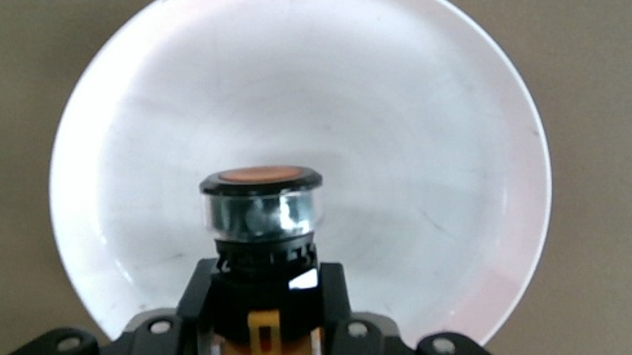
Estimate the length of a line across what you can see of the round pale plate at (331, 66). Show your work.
Physical size: about 17.6 cm
Edge pixels: (56, 144), (547, 155)
Apparent size = sqrt((547 - 56)^2 + (155 - 144)^2) = 491 px
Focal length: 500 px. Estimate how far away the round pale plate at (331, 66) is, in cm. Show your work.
Distance from the camera = focal length * physical size / apparent size = 500 * 17.6 / 491 = 17.9 cm
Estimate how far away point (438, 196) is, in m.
0.201
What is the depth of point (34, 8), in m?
0.185
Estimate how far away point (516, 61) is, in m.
0.193
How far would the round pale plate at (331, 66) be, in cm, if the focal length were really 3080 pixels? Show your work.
Distance from the camera = focal length * physical size / apparent size = 3080 * 17.6 / 491 = 110.4 cm
